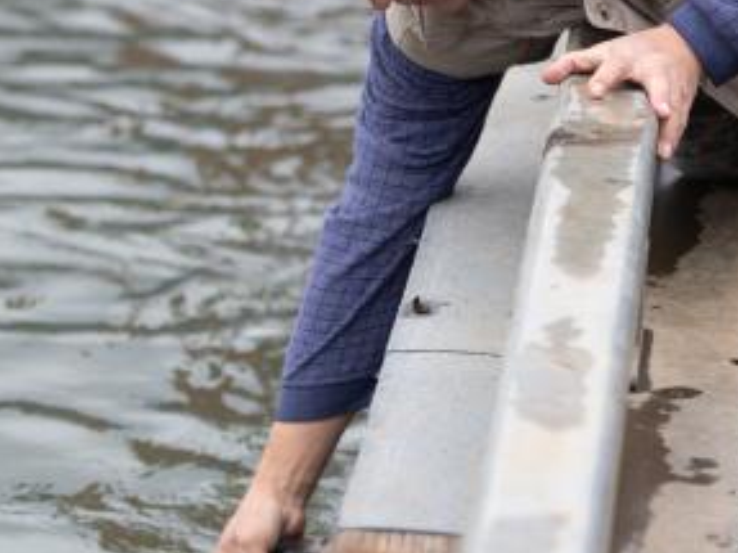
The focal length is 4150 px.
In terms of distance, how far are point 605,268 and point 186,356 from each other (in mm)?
4983

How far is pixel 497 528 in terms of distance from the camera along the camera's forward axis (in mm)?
3982

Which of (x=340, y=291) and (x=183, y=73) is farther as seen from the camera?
(x=183, y=73)

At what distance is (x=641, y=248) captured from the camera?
5.22 m

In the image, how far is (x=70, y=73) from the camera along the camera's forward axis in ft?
44.2

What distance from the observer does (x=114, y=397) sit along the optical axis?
9.49 metres

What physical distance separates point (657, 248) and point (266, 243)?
4589 millimetres

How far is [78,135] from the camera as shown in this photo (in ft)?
41.0

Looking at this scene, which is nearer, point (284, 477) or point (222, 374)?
point (284, 477)

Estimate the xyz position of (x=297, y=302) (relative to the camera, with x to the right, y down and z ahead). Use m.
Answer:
(-0.18, 0.06, 10.46)

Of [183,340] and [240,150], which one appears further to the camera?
[240,150]

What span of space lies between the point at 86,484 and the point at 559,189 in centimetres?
346

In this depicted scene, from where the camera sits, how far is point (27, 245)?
433 inches

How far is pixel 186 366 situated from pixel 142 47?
437 centimetres

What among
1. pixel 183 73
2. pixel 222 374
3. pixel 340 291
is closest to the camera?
pixel 340 291

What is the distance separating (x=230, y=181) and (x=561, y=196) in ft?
22.0

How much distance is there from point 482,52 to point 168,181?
5.22m

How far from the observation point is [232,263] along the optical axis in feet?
35.9

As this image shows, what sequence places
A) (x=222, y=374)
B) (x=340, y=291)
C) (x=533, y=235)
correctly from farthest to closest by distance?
(x=222, y=374)
(x=340, y=291)
(x=533, y=235)

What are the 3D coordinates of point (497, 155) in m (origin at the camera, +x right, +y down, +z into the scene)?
(0.23, -0.22, 7.52)

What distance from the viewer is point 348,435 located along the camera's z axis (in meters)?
9.10

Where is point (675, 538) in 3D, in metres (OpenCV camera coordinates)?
(0.37, 0.32, 5.04)

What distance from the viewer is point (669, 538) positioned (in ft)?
16.5
